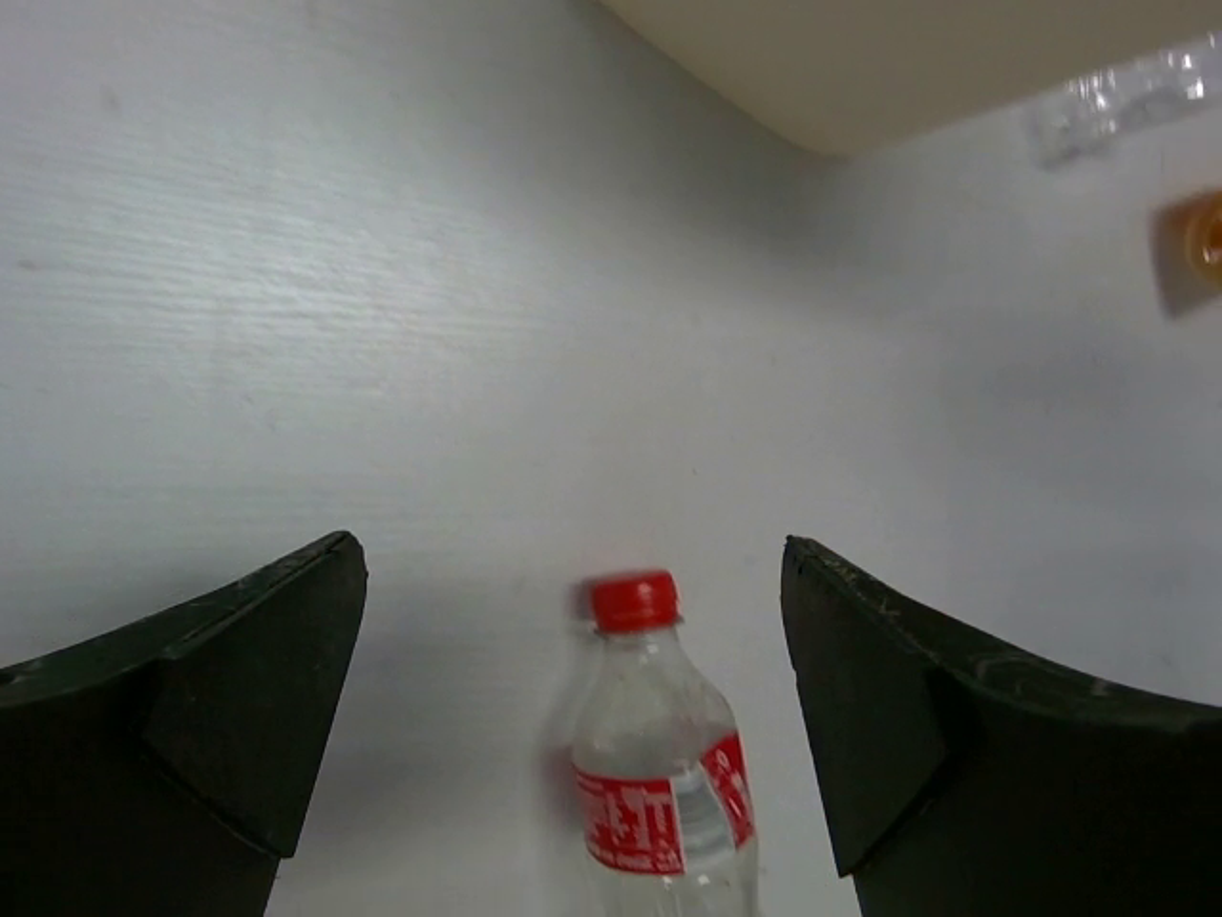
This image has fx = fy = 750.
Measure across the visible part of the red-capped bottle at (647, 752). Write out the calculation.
True span ≈ 5.9 cm
Opposite edges: (575, 764), (737, 738)
Apparent span = √((737 - 575)² + (764 - 738)²) = 164 px
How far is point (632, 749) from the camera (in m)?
0.247
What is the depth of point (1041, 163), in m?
0.377
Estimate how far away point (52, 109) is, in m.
0.201
